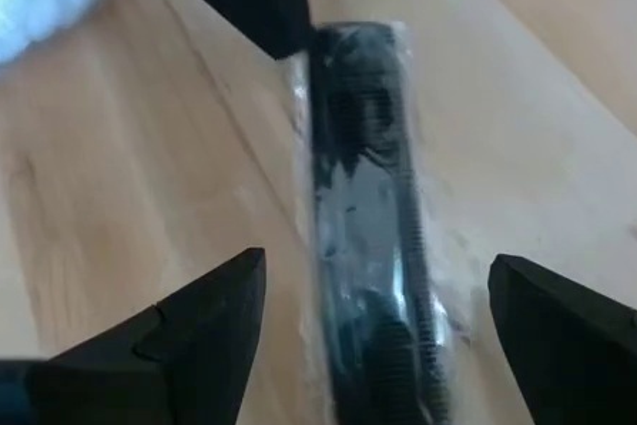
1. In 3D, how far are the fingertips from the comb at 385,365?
~2.6 centimeters
